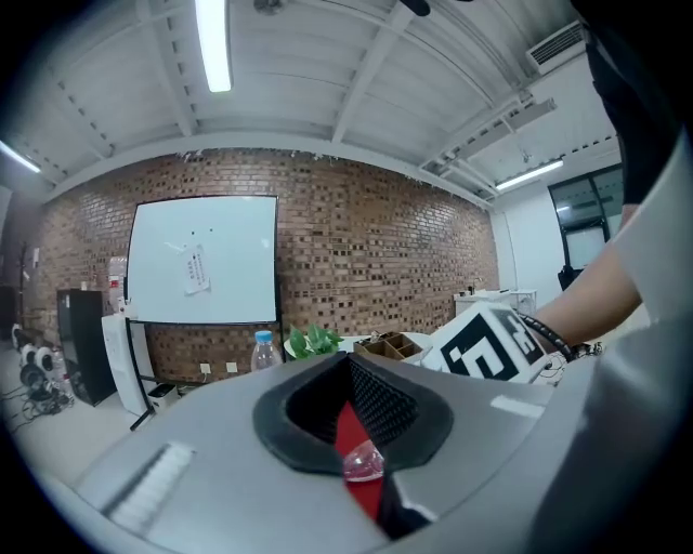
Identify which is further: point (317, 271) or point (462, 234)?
point (462, 234)

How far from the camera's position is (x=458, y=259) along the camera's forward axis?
218.6 centimetres

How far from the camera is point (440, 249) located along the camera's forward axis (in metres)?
2.04

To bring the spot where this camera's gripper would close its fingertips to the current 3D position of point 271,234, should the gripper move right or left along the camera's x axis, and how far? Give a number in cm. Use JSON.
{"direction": "left", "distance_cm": 53.6}

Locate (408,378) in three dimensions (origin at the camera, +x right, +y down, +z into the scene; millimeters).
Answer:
(33, 55, 76)

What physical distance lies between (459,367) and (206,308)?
1.28 m

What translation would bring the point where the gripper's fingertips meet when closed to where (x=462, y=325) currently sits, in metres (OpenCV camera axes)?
(0.086, -0.013, 0.003)

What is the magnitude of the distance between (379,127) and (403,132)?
12.97 inches

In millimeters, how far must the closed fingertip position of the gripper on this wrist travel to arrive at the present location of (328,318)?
1402

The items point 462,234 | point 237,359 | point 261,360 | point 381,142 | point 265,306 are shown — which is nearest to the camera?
point 261,360

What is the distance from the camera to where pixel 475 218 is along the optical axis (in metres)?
2.53

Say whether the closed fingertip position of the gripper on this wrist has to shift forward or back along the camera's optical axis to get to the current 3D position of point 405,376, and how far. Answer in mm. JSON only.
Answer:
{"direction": "back", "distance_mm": 33}

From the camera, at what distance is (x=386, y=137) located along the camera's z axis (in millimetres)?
1748

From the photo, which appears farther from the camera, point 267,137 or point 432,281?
point 432,281

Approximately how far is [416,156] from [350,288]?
223.8 centimetres

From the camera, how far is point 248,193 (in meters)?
1.28

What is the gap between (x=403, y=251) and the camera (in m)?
1.81

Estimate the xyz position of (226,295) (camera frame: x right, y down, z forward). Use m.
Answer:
(-0.786, 0.136, 0.925)

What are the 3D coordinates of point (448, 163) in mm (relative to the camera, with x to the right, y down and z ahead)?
(1423, -1563, 1809)

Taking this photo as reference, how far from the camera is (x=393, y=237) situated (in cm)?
178.2

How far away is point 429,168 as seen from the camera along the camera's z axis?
7.250 feet

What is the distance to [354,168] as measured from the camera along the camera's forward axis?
5.548 feet

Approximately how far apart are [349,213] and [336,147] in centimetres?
87.0

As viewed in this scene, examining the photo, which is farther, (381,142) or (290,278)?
(381,142)

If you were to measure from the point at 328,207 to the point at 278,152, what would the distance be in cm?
83.3

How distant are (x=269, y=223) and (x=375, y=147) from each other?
1.90m

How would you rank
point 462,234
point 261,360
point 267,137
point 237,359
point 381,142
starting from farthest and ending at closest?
point 462,234
point 381,142
point 267,137
point 237,359
point 261,360
